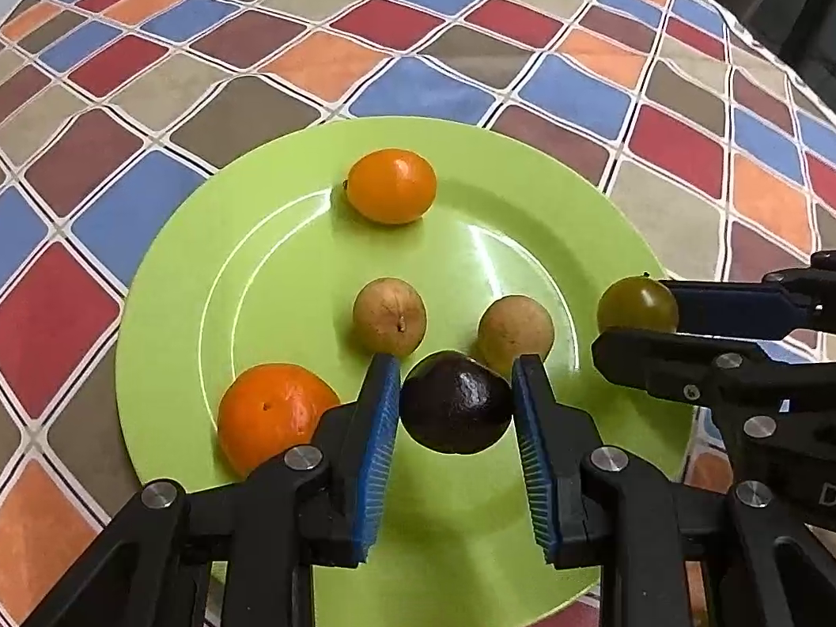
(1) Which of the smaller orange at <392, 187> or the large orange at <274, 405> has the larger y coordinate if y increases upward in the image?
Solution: the smaller orange
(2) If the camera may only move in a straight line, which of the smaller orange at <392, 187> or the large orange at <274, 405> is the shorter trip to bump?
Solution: the large orange
